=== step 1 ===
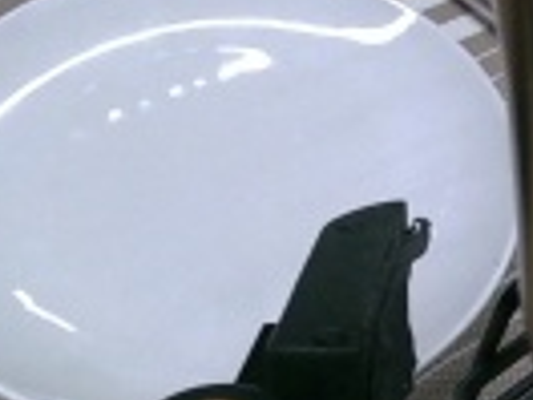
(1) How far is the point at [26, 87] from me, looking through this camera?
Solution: About 0.334m.
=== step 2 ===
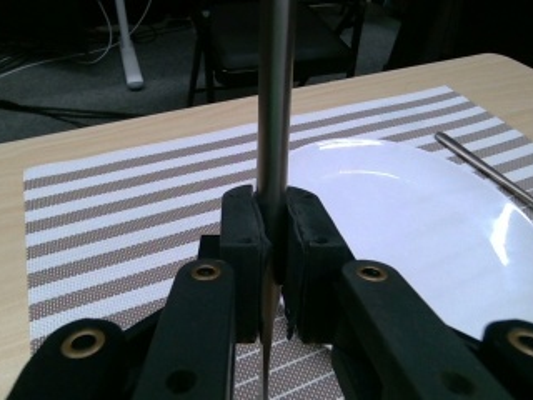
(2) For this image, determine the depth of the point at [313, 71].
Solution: Depth: 0.984m.
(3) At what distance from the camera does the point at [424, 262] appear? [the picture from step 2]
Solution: About 0.249m.
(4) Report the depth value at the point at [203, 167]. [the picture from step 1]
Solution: 0.312m from the camera.
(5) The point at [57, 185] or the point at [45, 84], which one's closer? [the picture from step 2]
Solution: It looks like the point at [57, 185] is nearer.
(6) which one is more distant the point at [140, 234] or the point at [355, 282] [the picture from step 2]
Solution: The point at [140, 234] sits farther back.
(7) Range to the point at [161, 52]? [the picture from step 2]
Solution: That's 1.817m.
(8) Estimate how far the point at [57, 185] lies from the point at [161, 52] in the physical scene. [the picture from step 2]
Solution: They're about 1.759m apart.
